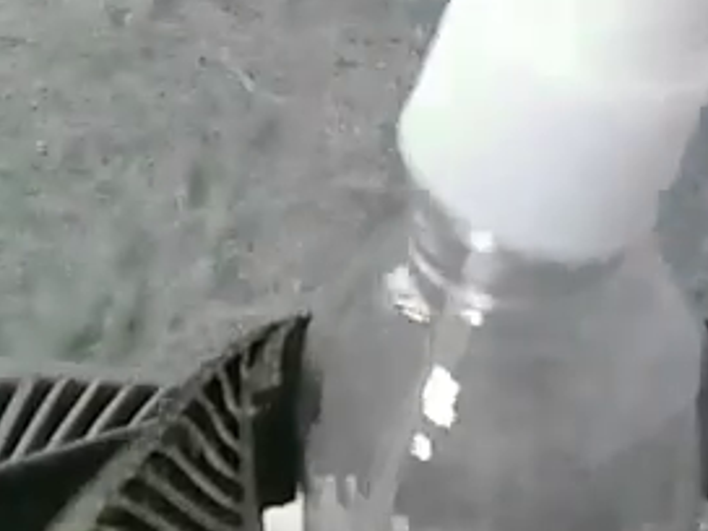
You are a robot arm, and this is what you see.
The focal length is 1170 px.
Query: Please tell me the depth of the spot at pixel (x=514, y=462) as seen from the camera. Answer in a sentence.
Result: The spot at pixel (x=514, y=462) sits about 0.121 m away.
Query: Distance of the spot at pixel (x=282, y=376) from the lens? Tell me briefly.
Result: 0.123 m from the camera.
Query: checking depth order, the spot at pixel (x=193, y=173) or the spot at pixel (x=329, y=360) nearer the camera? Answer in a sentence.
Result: That's the spot at pixel (x=329, y=360).
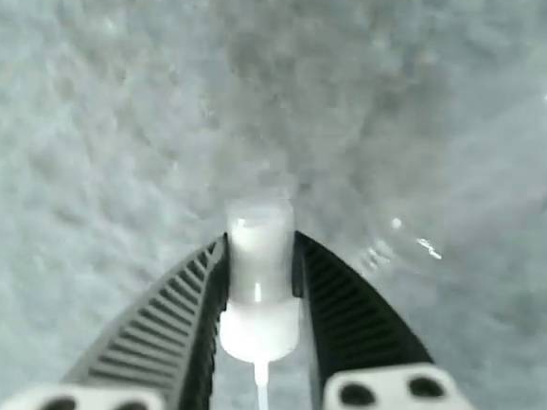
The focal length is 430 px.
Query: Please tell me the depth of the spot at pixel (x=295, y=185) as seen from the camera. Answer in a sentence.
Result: The spot at pixel (x=295, y=185) sits about 0.177 m away.
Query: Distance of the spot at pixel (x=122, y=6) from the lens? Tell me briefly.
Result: 0.164 m from the camera.
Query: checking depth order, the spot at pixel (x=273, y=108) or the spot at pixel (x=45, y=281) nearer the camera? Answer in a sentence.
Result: That's the spot at pixel (x=273, y=108).
